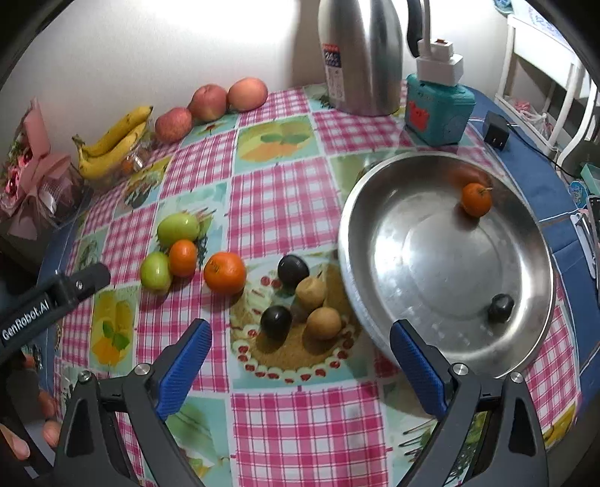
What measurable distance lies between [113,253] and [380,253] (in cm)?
36.5

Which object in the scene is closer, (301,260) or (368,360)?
(368,360)

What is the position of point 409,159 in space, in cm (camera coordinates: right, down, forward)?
(11.6, -10.3, 20.6)

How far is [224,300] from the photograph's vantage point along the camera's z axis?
208 millimetres

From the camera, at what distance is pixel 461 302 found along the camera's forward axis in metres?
0.167

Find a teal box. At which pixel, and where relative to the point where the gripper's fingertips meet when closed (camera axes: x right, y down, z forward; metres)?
[437,109], offset (0.164, -0.215, 0.067)

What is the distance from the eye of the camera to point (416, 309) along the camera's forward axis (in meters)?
0.173

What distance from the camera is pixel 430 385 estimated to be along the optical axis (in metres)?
0.063

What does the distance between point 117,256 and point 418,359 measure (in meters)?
0.373

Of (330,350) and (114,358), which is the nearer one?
(330,350)

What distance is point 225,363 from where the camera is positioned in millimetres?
181

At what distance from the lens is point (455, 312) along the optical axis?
16.4 centimetres

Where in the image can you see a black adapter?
(495,131)

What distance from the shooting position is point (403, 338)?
9.1 cm

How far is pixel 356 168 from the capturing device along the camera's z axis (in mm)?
249

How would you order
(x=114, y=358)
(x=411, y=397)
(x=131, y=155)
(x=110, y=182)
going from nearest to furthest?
(x=411, y=397), (x=114, y=358), (x=131, y=155), (x=110, y=182)

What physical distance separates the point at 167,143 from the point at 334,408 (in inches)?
20.68

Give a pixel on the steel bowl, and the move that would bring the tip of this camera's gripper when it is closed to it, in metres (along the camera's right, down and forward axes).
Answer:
(431, 270), offset (0.120, -0.025, 0.056)

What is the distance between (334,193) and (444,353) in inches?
7.52

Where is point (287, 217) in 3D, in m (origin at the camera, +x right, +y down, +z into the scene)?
(-0.013, -0.042, 0.235)
